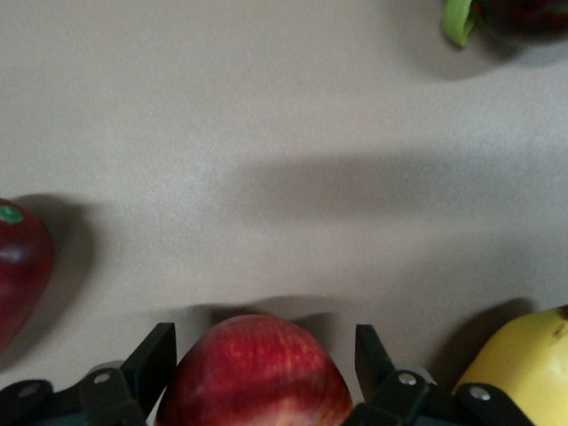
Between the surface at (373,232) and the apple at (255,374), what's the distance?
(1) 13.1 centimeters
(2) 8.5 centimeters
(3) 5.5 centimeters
2
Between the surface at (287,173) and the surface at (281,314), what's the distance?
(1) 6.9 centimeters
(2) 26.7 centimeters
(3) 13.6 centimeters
1
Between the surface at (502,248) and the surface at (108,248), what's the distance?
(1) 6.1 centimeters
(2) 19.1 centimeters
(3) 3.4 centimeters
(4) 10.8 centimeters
2
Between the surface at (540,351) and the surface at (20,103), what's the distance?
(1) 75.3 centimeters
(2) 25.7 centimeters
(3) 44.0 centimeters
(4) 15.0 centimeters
2
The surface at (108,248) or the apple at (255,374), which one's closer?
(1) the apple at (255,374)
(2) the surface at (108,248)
1
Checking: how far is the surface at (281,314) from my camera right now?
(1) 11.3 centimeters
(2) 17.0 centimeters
2
